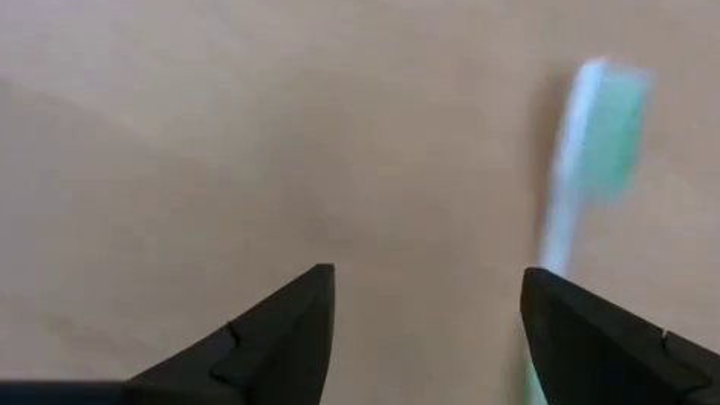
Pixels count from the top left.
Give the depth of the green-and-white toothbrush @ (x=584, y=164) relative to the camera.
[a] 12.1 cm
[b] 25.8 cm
a

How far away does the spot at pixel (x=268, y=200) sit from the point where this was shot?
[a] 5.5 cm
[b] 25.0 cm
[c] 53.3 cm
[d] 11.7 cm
d

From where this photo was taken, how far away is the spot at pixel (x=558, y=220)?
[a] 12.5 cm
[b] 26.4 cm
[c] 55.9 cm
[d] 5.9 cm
a

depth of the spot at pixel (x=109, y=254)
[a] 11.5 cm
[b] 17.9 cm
a

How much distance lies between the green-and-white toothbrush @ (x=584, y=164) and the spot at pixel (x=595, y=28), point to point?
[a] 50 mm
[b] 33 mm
b

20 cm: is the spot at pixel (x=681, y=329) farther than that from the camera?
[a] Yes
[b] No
b

